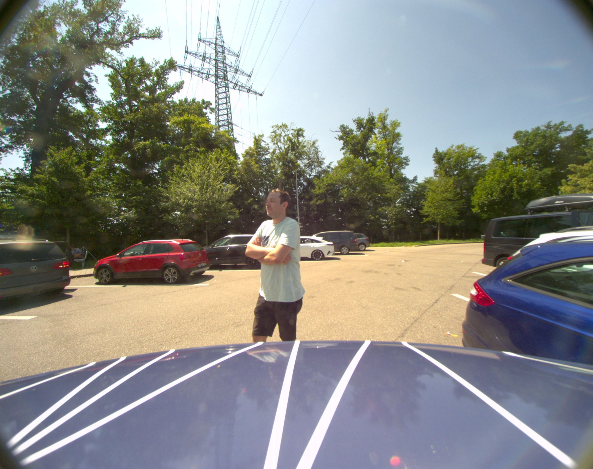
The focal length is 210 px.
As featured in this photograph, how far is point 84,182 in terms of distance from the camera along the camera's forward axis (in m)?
12.9

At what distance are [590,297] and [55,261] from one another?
30.7 feet

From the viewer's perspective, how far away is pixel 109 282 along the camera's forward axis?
23.2ft

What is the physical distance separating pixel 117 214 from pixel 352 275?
23.0 metres

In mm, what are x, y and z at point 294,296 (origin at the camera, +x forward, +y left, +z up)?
(1787, 28, -510)

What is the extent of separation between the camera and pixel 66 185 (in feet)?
38.8

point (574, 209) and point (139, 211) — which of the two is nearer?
point (574, 209)

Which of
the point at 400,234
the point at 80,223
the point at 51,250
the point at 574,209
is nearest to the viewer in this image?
the point at 574,209

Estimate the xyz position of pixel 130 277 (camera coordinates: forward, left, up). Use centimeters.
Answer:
(686, 552, -134)

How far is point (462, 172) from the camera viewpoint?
1452 inches

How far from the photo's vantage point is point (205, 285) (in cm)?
712

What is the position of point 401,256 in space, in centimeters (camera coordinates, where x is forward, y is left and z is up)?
(1388, -694, -129)

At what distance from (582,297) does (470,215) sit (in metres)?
44.7

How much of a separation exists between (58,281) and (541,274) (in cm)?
924

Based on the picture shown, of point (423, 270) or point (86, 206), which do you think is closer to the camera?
point (423, 270)

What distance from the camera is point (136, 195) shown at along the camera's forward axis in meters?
20.2

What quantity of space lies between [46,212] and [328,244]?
15490mm

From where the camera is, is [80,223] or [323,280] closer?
[323,280]

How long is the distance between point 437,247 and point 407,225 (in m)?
16.7

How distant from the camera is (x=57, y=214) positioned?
1105 centimetres

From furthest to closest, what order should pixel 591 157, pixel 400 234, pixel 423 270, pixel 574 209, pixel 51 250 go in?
pixel 400 234
pixel 591 157
pixel 423 270
pixel 51 250
pixel 574 209

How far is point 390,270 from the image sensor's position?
29.4 ft

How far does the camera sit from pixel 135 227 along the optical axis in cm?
2081
